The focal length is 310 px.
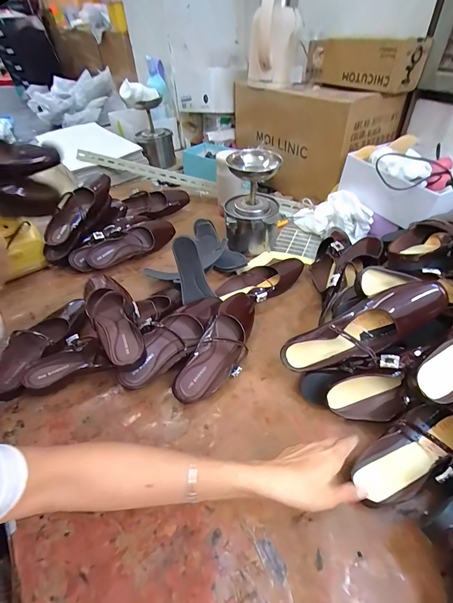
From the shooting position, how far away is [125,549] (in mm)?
362

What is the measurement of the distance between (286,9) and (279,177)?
1.459ft

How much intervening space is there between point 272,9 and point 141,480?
1165 millimetres

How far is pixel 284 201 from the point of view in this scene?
1.005 meters

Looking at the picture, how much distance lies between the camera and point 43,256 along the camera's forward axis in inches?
31.70

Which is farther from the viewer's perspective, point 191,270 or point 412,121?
point 412,121

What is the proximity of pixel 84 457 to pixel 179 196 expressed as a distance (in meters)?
0.861

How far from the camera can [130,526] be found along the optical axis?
0.380m

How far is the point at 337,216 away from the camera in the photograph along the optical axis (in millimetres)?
804

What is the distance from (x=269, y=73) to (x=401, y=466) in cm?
111.4

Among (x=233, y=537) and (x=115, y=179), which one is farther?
(x=115, y=179)

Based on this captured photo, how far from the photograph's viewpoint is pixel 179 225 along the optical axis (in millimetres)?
1024

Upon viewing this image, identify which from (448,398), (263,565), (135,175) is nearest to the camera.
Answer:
(263,565)

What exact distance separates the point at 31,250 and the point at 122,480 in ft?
2.287

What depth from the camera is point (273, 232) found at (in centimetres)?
91.8

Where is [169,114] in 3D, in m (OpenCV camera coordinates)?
(-0.254, -0.841, 1.447)

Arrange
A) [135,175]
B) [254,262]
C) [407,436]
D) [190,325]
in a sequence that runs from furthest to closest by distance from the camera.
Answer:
[135,175] → [254,262] → [190,325] → [407,436]

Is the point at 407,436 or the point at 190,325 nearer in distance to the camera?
the point at 407,436

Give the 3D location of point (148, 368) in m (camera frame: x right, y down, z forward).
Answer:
(-0.139, 0.122, 0.545)

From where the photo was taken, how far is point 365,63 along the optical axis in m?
0.860

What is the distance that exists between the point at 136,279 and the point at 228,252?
9.76 inches

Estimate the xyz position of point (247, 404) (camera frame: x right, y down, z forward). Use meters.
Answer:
(0.035, 0.173, 0.498)

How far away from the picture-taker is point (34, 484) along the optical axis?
27.4 centimetres
